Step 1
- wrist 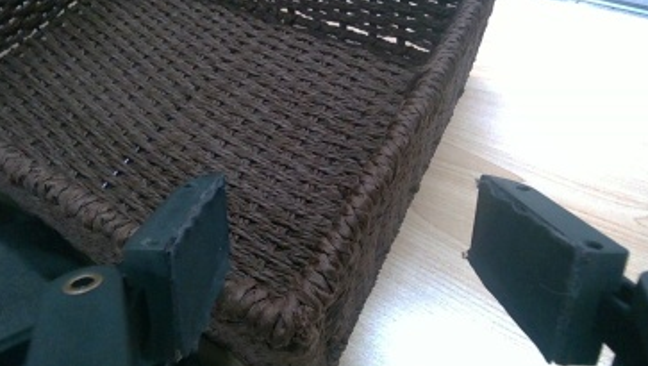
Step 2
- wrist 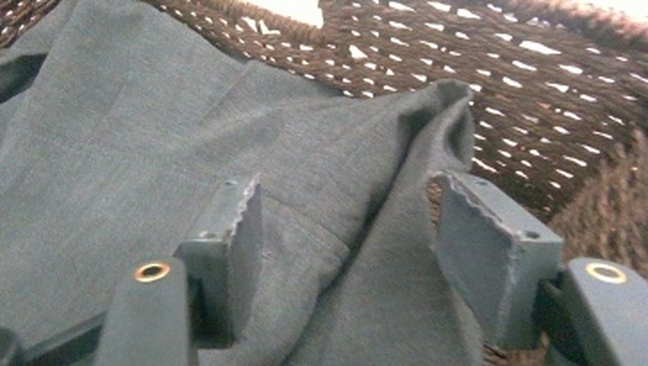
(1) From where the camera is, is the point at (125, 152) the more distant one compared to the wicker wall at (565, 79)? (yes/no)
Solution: Yes
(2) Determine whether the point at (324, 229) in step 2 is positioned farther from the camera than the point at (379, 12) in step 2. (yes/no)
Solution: No
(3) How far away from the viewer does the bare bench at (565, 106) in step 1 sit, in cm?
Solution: 28.3
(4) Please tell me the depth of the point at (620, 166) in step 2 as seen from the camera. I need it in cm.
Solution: 16.6
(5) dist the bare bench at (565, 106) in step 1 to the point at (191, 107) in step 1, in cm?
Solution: 27.6
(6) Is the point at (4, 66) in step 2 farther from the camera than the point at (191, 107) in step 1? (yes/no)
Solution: No
